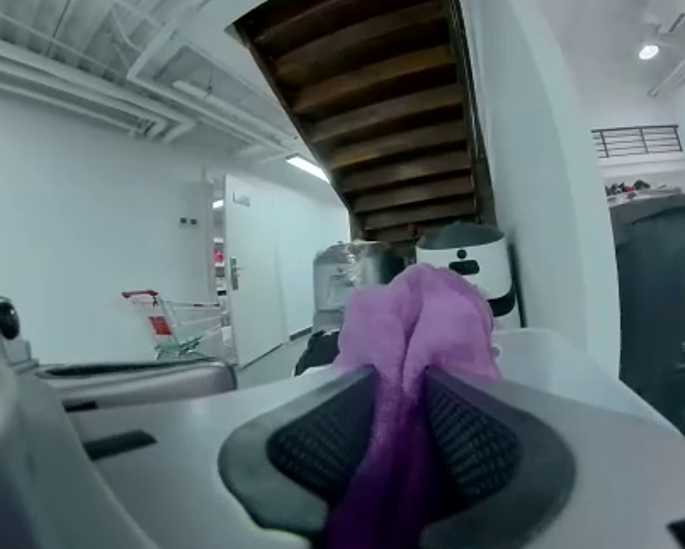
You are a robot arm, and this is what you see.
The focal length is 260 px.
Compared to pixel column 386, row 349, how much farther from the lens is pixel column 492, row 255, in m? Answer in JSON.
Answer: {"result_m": 1.04}
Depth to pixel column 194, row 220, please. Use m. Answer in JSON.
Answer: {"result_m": 2.46}
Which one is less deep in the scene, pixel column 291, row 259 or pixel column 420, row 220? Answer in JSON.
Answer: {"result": "pixel column 420, row 220"}
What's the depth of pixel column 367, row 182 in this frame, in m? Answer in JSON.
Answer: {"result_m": 2.14}
